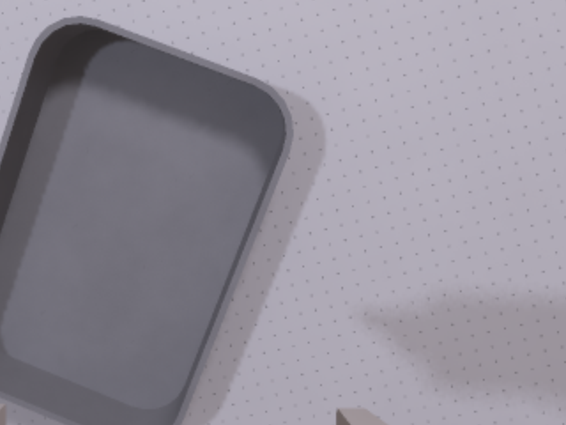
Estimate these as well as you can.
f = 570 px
Question: So how far away from us is the tray near <114, 231> in this picture? Report lengths in centimetres.
Answer: 32.1

Question: need distance the tray near <114, 231> to the spot at pixel <193, 344>
Report lengths in centimetres.
Answer: 8.1

Question: How far is the spot at pixel <193, 344> from where the picture was taken? Report lengths in centimetres.
Answer: 33.9

Question: Tell me how far into the scene the spot at pixel <126, 192> sits, measured from the camera. Report lengths in centimetres.
Answer: 31.7

Question: how far is it the spot at pixel <144, 80> to the spot at pixel <543, 137>
Report lengths in centimetres.
Answer: 21.6

Question: How far does the camera sit from the spot at pixel <335, 386>? Report lengths in centimetres.
Answer: 35.2

Question: Measure the spot at pixel <126, 192> to the spot at pixel <112, 234>, straight line. Report lengths in centimetres.
Answer: 2.6

